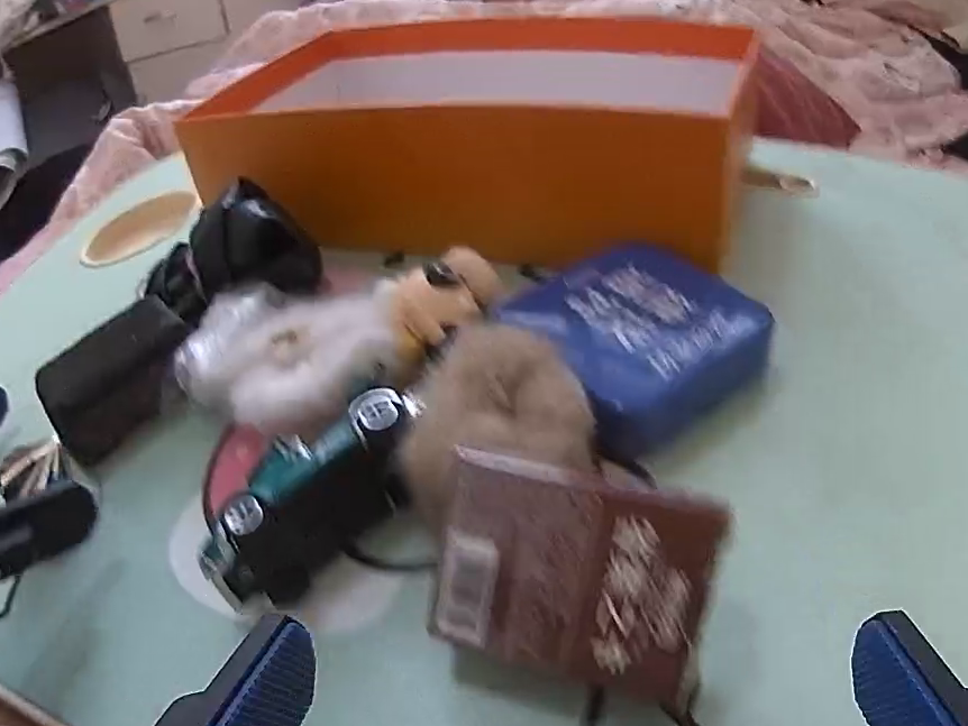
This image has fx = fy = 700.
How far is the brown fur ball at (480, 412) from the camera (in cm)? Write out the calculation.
True span ~ 4.6 cm
Edges: (400, 443), (576, 377)
Span in pixels = sqrt((576 - 400)**2 + (443 - 377)**2) = 188 px
Depth = focal length * true span / span in pixels = 700 * 4.6 / 188 = 17.1 cm
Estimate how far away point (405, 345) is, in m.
0.186
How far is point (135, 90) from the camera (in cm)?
127.2
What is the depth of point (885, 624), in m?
0.096
